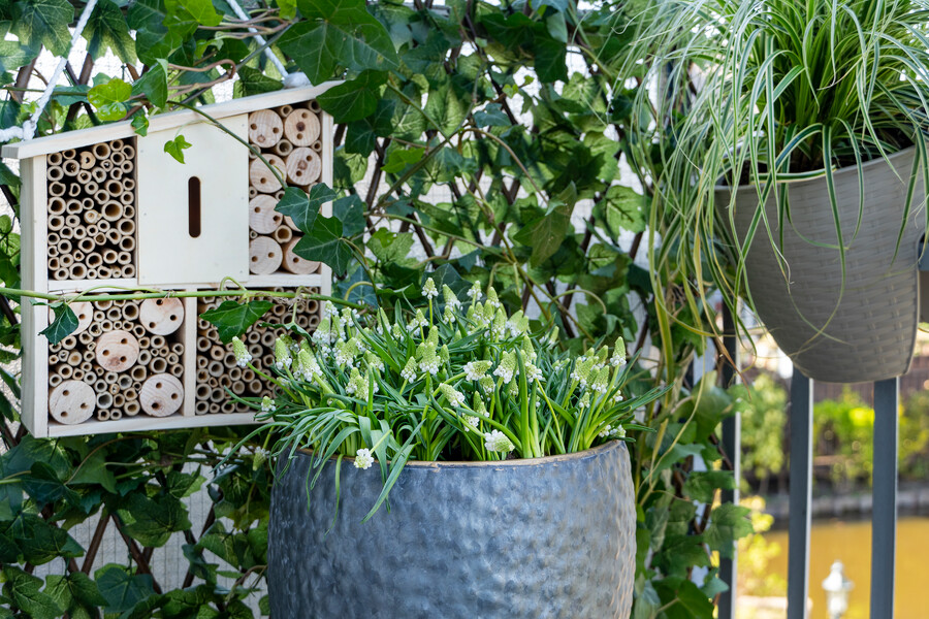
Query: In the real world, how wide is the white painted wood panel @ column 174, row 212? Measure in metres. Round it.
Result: 0.09 m.
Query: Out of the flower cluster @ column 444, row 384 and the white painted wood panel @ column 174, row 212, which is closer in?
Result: The flower cluster.
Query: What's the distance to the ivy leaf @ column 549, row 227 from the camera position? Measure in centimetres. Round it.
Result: 121 cm.
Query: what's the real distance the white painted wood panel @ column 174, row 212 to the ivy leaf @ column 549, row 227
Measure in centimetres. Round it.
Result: 35 cm.
